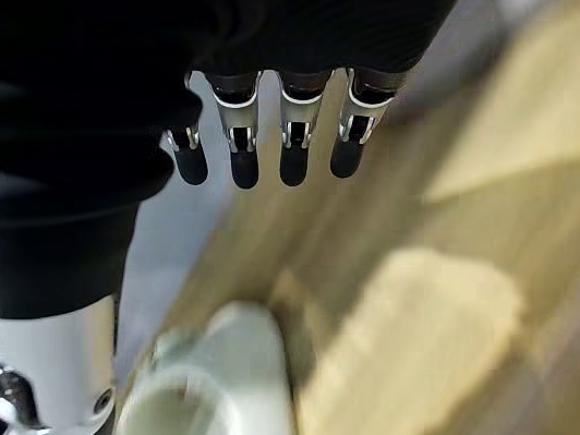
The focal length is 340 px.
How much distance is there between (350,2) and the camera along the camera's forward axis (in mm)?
64

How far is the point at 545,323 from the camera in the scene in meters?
0.150

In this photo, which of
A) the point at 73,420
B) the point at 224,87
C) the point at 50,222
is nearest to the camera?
the point at 50,222

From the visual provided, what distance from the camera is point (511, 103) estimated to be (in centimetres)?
20.0

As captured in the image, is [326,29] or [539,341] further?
[539,341]

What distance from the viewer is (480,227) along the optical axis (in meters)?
0.184

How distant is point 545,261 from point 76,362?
0.593 feet

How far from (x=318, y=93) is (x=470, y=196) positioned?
11.4cm

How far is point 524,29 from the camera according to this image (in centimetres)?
20.9

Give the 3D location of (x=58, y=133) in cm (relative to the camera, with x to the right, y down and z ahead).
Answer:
(-3.2, -1.2, 4.6)

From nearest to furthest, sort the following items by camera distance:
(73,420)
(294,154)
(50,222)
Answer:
(50,222)
(73,420)
(294,154)

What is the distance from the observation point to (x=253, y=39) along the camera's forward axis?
0.228 feet

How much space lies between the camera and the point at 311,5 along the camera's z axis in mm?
63

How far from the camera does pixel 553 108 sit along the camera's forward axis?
182 mm

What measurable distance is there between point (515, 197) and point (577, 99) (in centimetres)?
5.4

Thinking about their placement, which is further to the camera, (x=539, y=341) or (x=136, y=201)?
(x=539, y=341)

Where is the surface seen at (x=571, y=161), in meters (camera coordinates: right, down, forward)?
(0.128, -0.025, 0.167)

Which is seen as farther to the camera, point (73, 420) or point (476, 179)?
point (476, 179)

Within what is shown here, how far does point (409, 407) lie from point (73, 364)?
16.1cm

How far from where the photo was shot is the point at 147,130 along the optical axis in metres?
0.055

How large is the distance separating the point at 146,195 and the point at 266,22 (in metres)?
0.039

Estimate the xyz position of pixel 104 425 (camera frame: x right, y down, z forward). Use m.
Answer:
(-0.046, 0.051, 0.080)

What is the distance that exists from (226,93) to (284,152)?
0.046m
